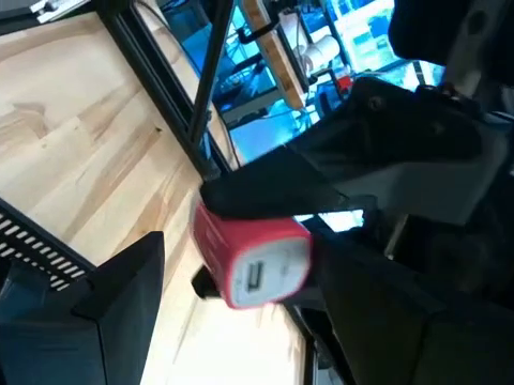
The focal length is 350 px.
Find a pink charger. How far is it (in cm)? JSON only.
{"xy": [254, 250], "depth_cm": 9.7}
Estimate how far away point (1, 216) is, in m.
0.24
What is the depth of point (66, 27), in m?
0.41
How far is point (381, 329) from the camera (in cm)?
7.2
